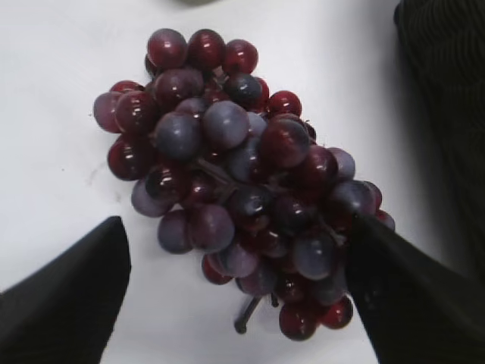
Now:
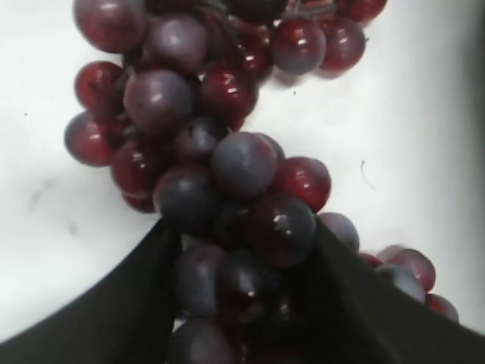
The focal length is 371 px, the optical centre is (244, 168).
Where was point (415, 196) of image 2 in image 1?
[365, 166]
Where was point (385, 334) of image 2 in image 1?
on the gripper
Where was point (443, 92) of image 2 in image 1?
[378, 92]
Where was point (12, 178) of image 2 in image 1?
[70, 159]
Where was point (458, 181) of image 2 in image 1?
[394, 155]
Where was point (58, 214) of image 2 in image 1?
[104, 186]
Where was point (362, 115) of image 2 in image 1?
[323, 109]
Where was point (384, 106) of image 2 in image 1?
[338, 102]
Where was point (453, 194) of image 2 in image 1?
[392, 164]
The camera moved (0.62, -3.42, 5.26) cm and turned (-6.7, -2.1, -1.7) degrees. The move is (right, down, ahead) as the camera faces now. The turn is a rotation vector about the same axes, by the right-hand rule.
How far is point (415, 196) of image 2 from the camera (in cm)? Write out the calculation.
In image 1: (365, 166)
Lens distortion: small
Corrected for the turn = (365, 166) rotated by (6.7, 2.1, 1.7) degrees = (382, 126)
Disparity in y = 126 - 196 = -70 px
Pixels from centre = 126 - 168 = -42 px
Depth = (focal length * move down - pixels from centre * move ahead) / disparity = (371 * (-3.42) - (-42) * 5.26) / (-70) = (-1268.82 - (-220.92)) / (-70) = -1047.9 / (-70) = 15.0 cm
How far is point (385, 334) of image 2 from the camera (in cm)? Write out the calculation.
In image 1: it moves with the camera, so can't triangulate
Depth by eye ~ 6.1 cm
